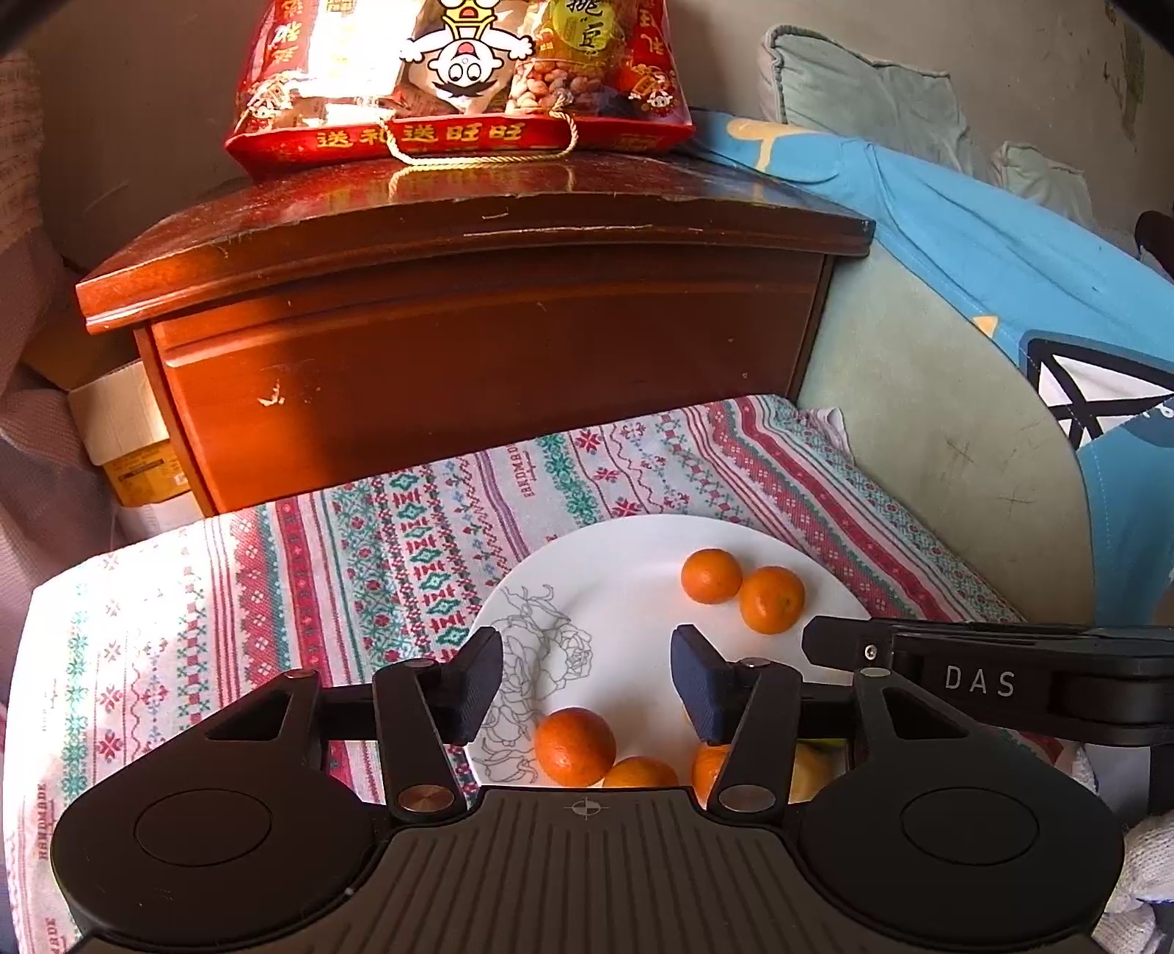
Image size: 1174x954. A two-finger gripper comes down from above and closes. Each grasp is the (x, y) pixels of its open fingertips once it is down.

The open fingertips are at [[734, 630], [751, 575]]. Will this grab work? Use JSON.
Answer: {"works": true}

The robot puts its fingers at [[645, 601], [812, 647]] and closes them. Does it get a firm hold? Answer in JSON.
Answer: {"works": false, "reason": "slips"}

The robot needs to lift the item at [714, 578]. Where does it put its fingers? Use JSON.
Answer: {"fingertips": [[665, 570], [814, 620]]}

